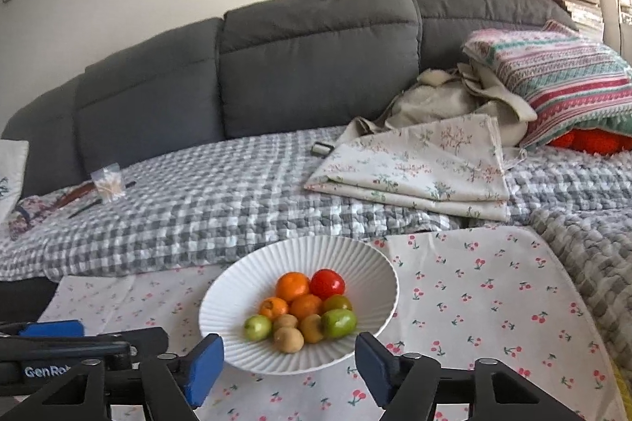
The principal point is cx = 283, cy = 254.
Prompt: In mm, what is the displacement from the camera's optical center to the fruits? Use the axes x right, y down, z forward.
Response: [12, 56, 359]

